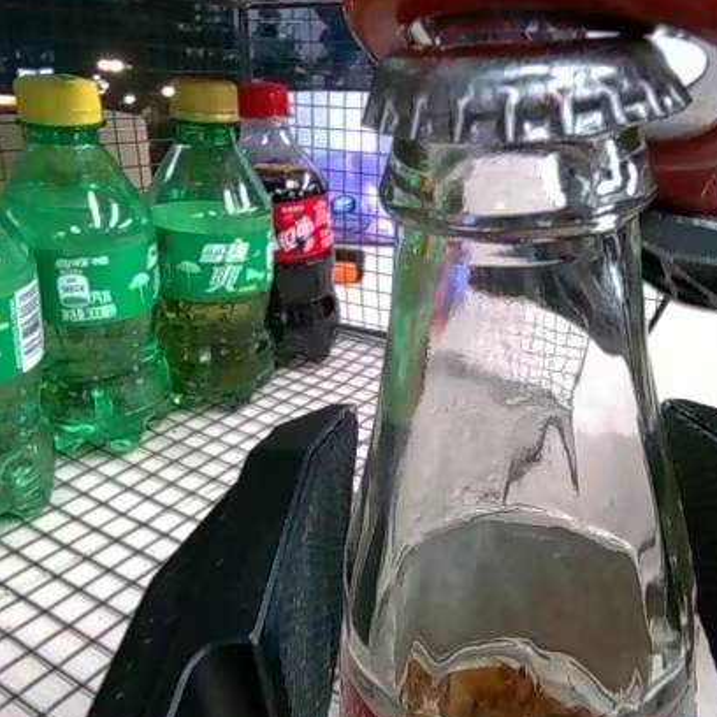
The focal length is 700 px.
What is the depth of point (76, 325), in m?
0.291
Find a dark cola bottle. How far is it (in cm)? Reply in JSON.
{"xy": [301, 306], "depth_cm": 40.9}
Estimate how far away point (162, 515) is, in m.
0.288
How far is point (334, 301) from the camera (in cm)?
43.7
